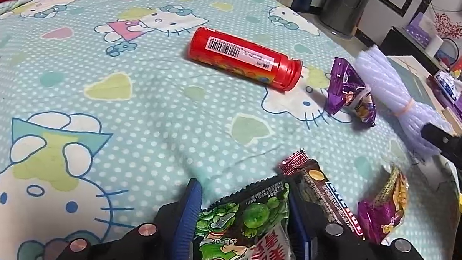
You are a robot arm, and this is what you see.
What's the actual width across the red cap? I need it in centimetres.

About 2.1 centimetres across.

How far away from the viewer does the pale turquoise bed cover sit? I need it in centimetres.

Looks like 13.3 centimetres.

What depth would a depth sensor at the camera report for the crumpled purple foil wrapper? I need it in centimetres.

Roughly 19.5 centimetres from the viewpoint.

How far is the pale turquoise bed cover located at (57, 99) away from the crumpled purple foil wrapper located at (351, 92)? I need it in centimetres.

Approximately 24.1 centimetres.

